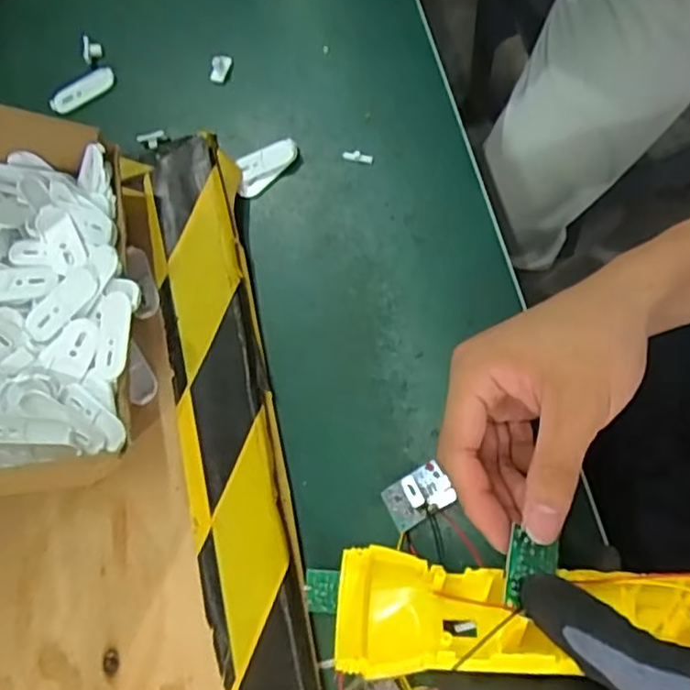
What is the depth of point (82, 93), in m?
0.49
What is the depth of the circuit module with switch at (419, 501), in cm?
35.1
